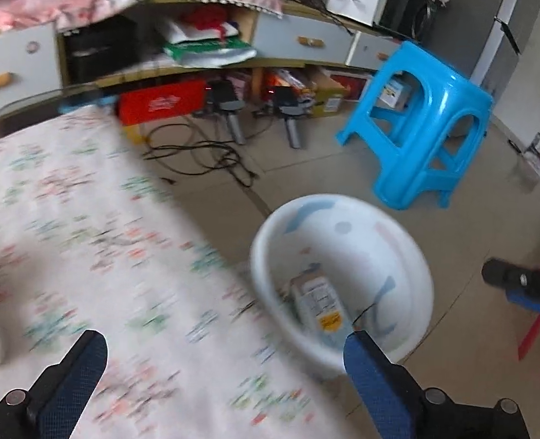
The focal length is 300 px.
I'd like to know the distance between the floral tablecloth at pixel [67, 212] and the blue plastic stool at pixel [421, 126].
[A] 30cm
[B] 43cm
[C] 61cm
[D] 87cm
D
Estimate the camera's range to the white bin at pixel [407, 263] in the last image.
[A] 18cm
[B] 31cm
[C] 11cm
B
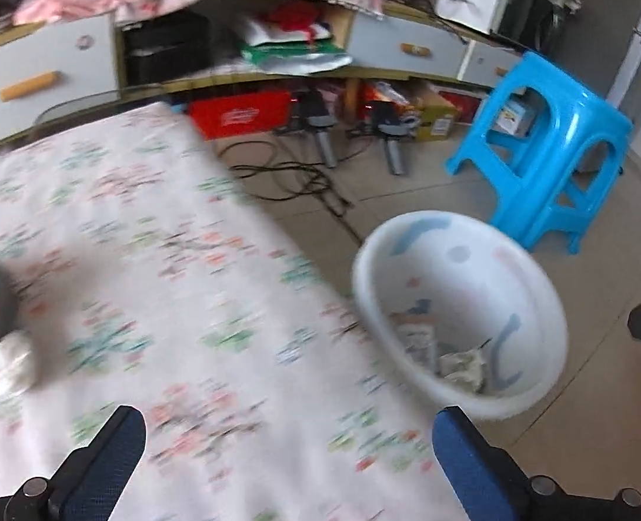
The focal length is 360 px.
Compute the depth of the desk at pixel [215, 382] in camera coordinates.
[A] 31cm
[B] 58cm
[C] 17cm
C
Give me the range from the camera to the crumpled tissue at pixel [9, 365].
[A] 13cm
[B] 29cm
A
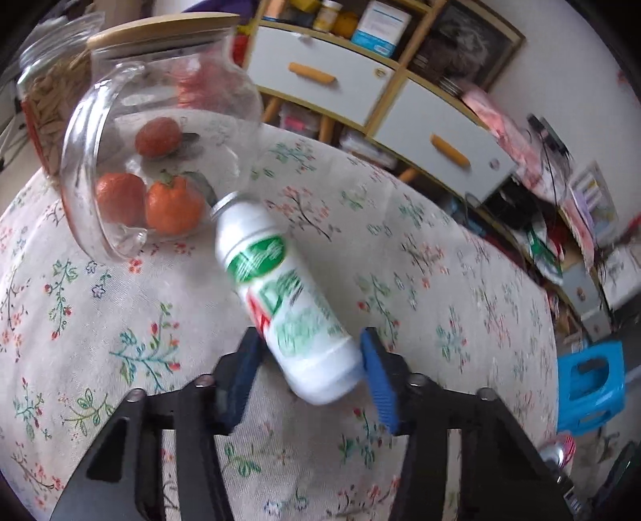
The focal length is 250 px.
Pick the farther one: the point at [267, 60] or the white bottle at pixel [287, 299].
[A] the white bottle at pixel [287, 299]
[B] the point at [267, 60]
B
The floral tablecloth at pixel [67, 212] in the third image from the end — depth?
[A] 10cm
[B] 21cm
B
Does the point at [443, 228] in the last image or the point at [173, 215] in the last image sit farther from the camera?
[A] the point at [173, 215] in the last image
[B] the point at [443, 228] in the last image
B
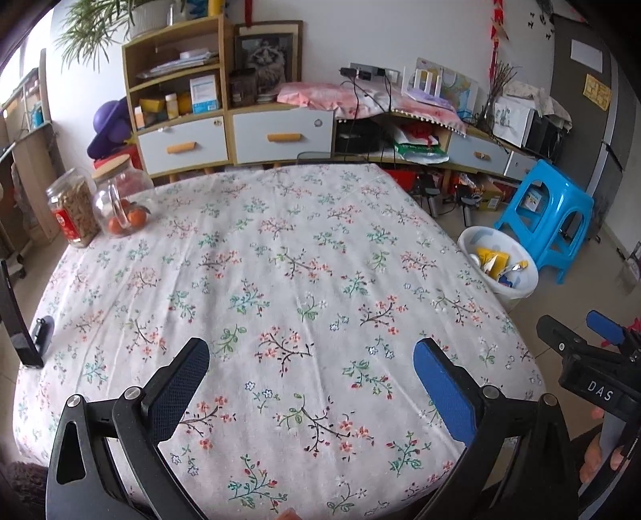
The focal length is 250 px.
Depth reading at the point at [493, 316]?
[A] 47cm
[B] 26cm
B
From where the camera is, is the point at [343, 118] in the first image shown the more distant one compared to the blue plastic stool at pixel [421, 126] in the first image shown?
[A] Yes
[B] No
A
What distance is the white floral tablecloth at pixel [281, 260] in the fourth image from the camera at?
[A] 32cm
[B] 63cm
A
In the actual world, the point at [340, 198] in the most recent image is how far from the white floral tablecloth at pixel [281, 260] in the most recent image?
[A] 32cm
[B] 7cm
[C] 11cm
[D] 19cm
D
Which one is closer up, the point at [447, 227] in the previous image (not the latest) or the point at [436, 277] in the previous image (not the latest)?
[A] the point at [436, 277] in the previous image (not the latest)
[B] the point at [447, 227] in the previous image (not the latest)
A
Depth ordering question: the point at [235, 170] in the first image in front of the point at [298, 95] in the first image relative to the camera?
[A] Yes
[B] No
A
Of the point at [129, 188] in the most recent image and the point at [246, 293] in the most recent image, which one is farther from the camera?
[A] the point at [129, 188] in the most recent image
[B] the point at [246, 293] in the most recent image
A
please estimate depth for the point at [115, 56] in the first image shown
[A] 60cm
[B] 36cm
A
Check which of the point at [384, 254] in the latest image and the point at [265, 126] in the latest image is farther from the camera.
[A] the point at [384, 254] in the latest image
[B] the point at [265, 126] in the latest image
B
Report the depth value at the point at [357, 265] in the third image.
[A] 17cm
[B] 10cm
A
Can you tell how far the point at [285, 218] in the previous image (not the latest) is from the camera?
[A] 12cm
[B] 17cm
B
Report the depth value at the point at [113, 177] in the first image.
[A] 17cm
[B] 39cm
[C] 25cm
C
